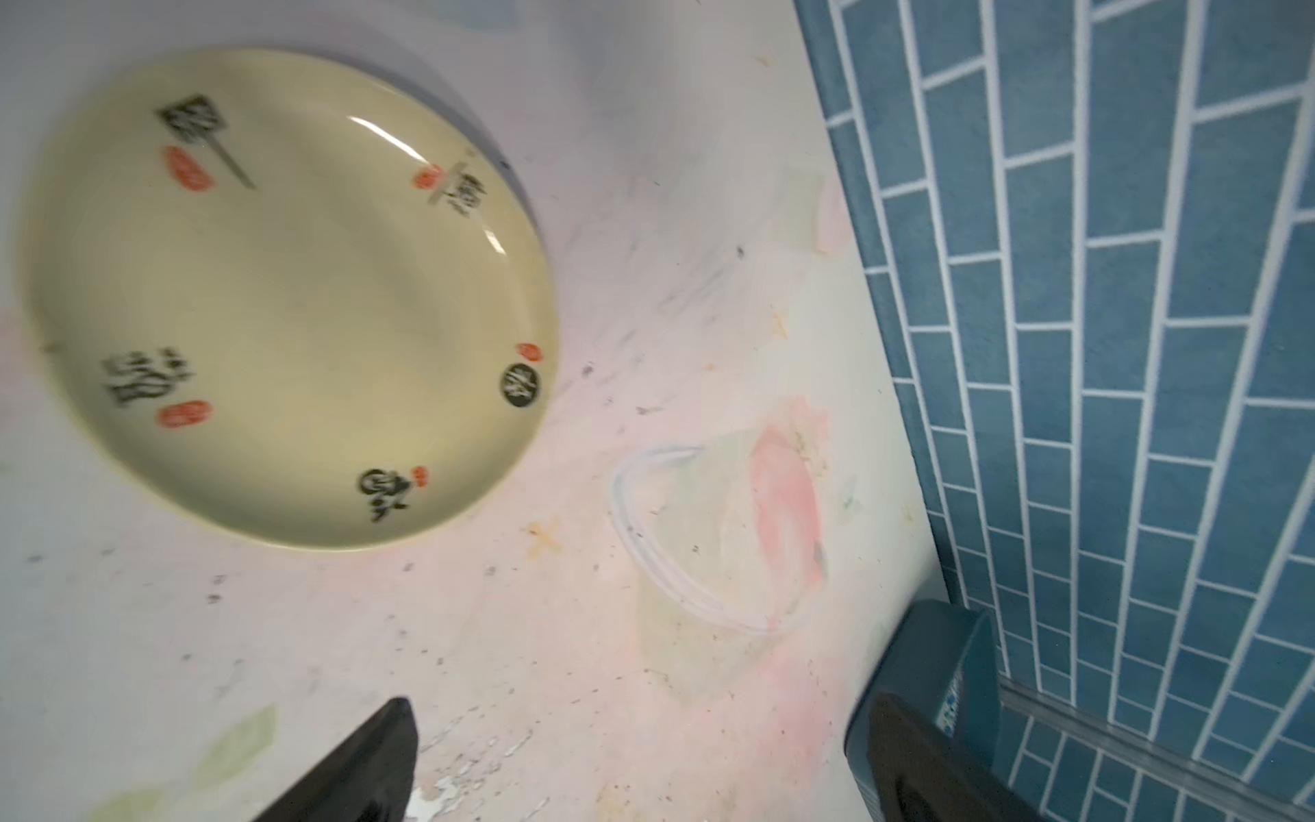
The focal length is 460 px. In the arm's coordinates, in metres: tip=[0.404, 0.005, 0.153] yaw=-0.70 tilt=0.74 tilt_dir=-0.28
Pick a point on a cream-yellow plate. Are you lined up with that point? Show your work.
Cream-yellow plate: at (285, 283)
Where the gripper would land, going straight down: (445, 523)
Offset right in the picture ≈ -0.043 m
Offset up in the picture ≈ 0.088 m
Picture right, in the arm's axes = (cos(yaw), sin(yaw)) = (cos(-0.70), sin(-0.70)) = (0.765, -0.644)
Picture up, in the arm's axes = (-sin(yaw), cos(yaw)) = (0.644, 0.765)
Move = offset right × picture right + offset up × picture up = -0.043 × (0.765, -0.644) + 0.088 × (0.644, 0.765) = (0.024, 0.095) m
New position = tip + move = (0.404, 0.005) + (0.024, 0.095) = (0.428, 0.100) m
Distance to move = √(0.024² + 0.095²) = 0.098 m
Lined up (within 0.02 m)? 0.098 ≥ 0.02, so no
